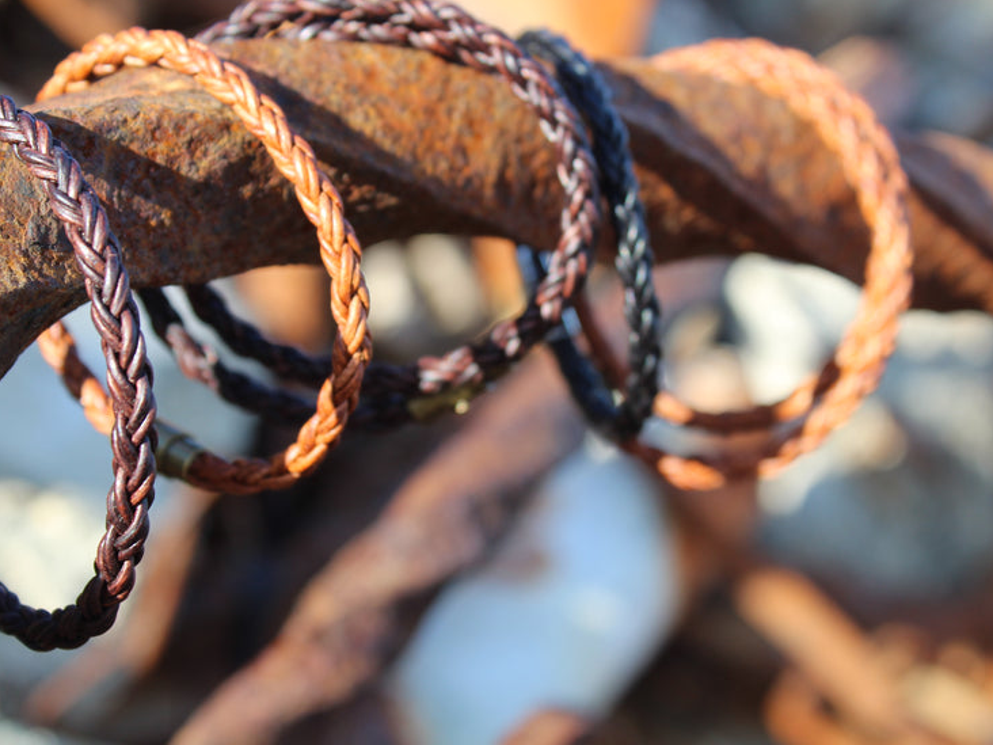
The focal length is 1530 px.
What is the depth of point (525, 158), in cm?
23.2
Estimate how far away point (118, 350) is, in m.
0.183
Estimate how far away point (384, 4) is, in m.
0.225
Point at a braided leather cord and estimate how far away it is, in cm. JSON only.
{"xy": [117, 356], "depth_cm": 18.3}
